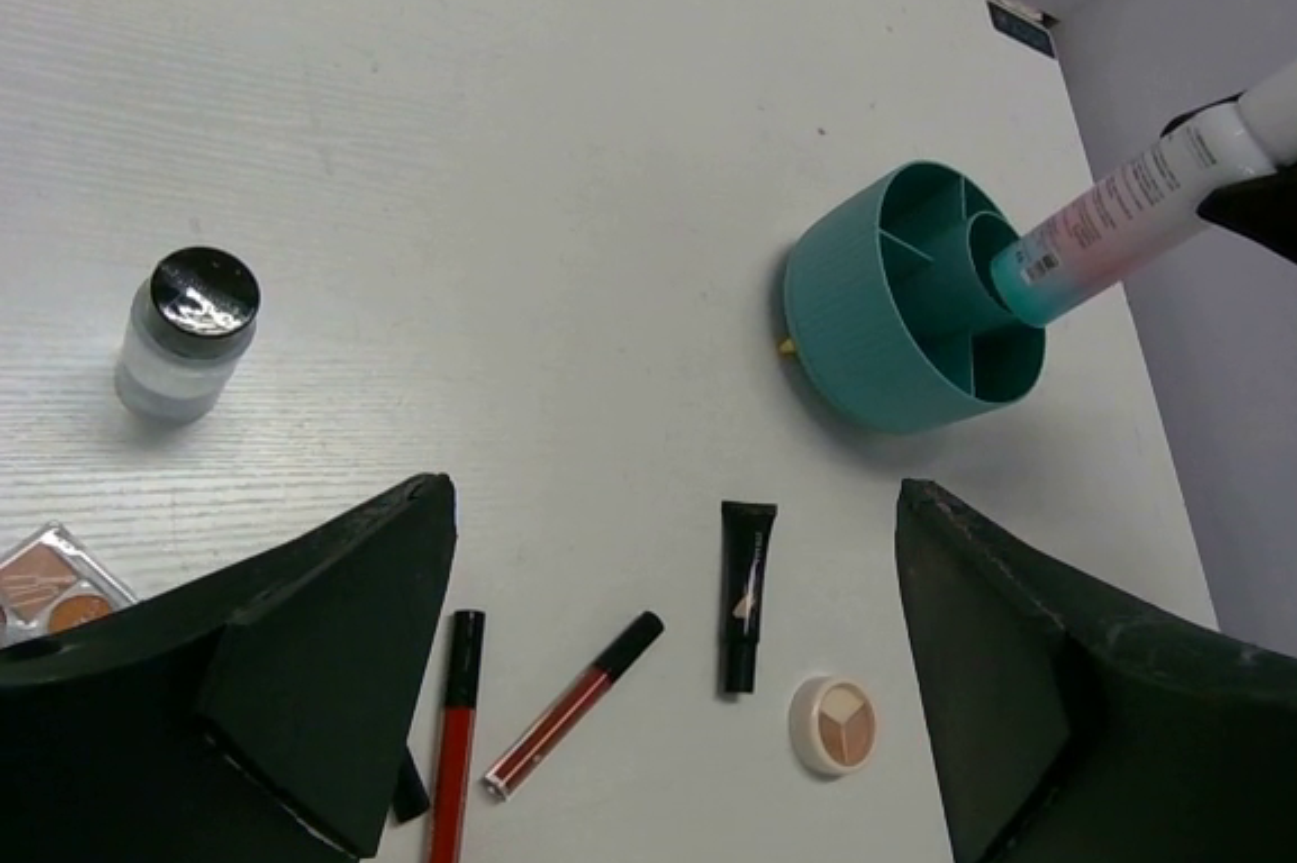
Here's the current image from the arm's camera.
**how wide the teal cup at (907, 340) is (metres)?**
0.113 m.

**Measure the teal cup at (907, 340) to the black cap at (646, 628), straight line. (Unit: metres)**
0.196 m.

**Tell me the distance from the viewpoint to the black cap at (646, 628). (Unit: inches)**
16.2 in.

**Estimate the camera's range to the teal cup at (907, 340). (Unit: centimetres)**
45.8 cm.

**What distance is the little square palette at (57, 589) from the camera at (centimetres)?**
29.0 cm.

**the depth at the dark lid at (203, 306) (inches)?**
10.2 in.

